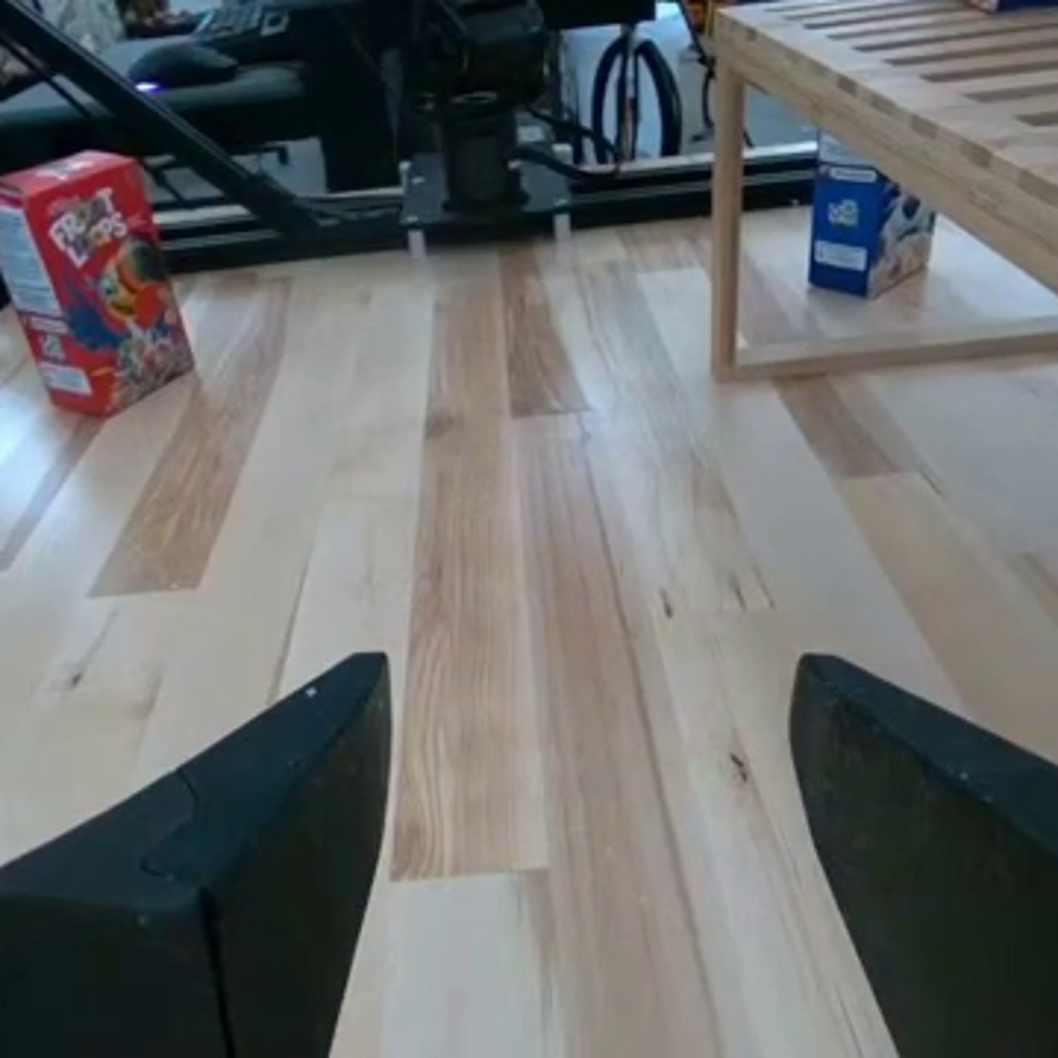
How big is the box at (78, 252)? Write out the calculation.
Physical size ≈ 12.9 cm
Edge pixels: (49, 164), (128, 401)
Size in pixels = √((128 - 49)² + (401 - 164)²) = 250 px
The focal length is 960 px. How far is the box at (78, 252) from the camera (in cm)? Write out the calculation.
Depth = focal length · physical size / size in pixels = 960 · 12.9 / 250 = 49.5 cm
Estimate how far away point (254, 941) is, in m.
0.07
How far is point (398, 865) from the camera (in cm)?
27.3
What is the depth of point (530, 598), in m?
0.37
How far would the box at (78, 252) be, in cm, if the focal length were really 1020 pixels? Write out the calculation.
Depth = focal length · physical size / size in pixels = 1020 · 12.9 / 250 = 52.6 cm
